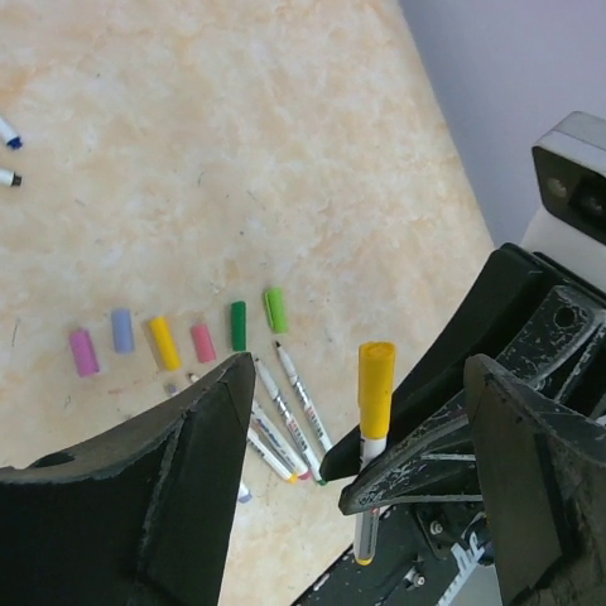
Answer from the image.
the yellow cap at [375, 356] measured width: 1.1 cm
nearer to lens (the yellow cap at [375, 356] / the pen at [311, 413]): the yellow cap
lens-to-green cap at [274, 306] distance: 44.6 cm
